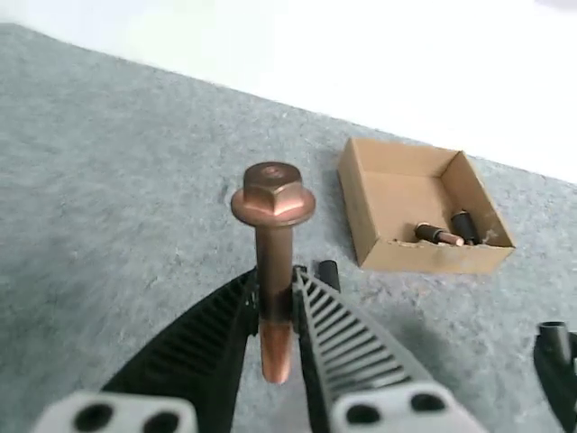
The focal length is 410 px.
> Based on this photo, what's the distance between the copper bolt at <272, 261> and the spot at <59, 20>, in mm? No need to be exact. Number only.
594
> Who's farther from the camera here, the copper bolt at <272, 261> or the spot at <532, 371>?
spot at <532, 371>
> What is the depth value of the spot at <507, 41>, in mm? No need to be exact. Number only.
477
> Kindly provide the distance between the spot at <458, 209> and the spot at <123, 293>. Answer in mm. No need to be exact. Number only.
366
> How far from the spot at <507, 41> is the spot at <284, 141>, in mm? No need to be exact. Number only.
285
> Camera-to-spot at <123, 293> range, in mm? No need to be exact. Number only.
340
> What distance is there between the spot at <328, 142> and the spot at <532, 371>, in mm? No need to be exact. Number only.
321
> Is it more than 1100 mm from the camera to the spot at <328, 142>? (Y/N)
N
